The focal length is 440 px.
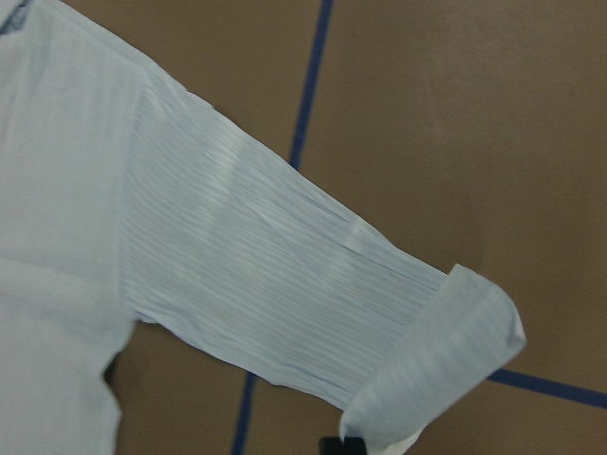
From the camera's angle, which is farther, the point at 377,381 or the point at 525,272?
the point at 525,272

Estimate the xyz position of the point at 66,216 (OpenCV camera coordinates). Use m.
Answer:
(-0.205, -0.008, 0.379)

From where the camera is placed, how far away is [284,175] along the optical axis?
1.139 ft

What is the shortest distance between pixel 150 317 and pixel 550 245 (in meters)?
0.31

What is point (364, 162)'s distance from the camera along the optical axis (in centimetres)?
33.6

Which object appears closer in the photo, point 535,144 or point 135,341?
point 535,144

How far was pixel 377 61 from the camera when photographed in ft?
1.12

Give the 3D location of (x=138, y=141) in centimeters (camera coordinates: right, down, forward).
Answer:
(-13.8, -7.0, 36.5)

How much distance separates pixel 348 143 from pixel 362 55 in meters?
0.07

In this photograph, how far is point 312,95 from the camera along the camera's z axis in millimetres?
350

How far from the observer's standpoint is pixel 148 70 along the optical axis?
38.0cm

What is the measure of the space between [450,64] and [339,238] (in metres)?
0.16

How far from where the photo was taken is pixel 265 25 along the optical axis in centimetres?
36.5

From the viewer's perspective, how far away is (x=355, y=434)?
16.4 centimetres

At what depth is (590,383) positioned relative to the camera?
289 millimetres

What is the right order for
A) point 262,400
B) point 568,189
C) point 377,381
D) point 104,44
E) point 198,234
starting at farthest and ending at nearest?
point 104,44
point 198,234
point 262,400
point 568,189
point 377,381

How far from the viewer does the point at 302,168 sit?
1.134 feet

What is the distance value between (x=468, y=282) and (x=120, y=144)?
30.1 centimetres

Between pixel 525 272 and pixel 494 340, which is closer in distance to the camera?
pixel 494 340

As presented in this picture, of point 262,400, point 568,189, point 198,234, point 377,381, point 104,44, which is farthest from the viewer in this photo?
point 104,44

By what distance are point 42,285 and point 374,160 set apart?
299 mm

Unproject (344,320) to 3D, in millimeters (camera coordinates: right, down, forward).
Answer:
(30, 70, 325)

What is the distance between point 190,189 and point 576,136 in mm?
292
